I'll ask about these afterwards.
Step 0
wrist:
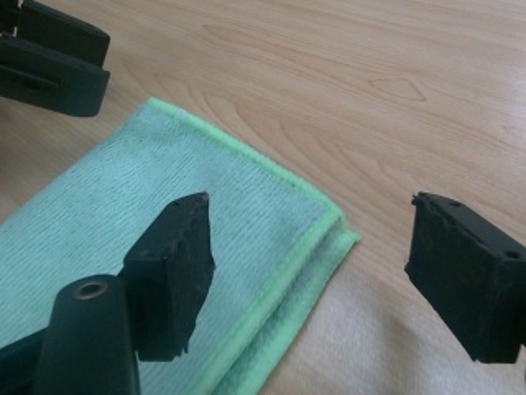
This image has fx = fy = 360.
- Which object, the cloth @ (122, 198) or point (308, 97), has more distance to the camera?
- point (308, 97)
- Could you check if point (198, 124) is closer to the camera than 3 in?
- no
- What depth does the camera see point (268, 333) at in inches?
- 4.8 in
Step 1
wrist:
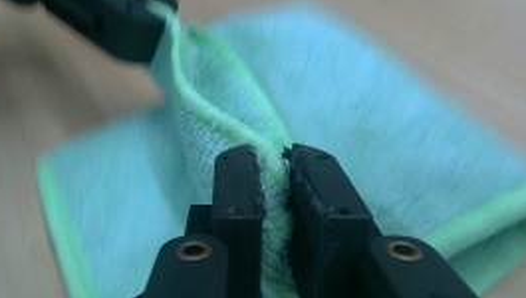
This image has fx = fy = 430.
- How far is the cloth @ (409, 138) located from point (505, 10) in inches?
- 5.5 in
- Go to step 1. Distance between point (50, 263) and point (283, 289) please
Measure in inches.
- 3.9 in
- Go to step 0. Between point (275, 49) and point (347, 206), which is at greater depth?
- point (275, 49)
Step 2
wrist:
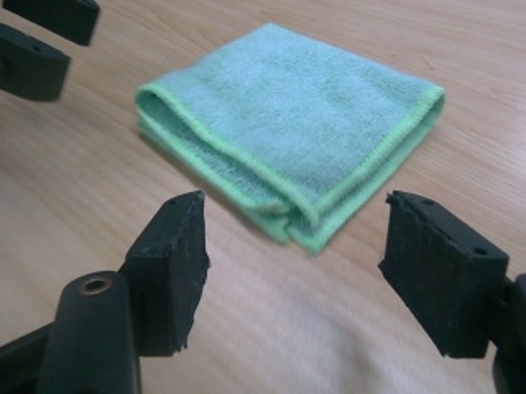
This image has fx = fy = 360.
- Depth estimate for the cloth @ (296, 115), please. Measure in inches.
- 7.1 in
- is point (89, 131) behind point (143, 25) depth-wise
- no
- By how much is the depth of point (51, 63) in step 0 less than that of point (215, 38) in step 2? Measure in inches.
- 5.4 in
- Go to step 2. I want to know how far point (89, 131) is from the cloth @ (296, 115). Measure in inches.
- 5.0 in
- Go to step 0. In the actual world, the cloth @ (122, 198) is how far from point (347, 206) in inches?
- 3.8 in
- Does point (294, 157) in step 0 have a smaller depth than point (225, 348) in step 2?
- no
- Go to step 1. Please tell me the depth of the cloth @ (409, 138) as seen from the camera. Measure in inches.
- 4.8 in
